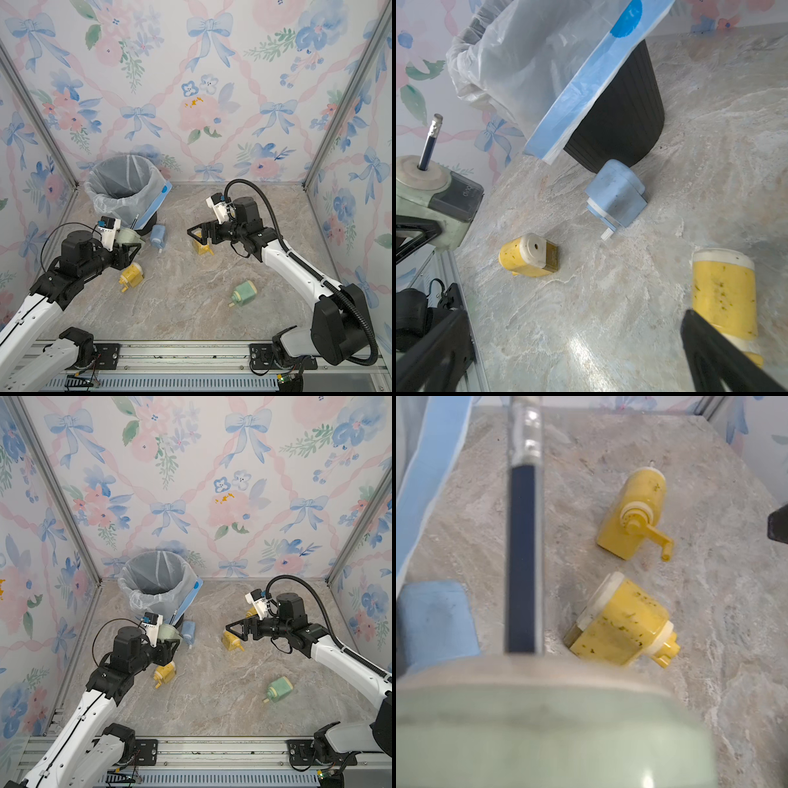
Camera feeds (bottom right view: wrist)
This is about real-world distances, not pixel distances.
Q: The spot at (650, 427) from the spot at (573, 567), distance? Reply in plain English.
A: The Euclidean distance from the spot at (650, 427) to the spot at (573, 567) measures 15.2 inches.
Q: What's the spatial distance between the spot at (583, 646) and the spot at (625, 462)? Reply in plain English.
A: The spot at (583, 646) and the spot at (625, 462) are 14.0 inches apart.
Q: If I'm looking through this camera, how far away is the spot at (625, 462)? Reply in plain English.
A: The spot at (625, 462) appears at a camera distance of 25.2 inches.
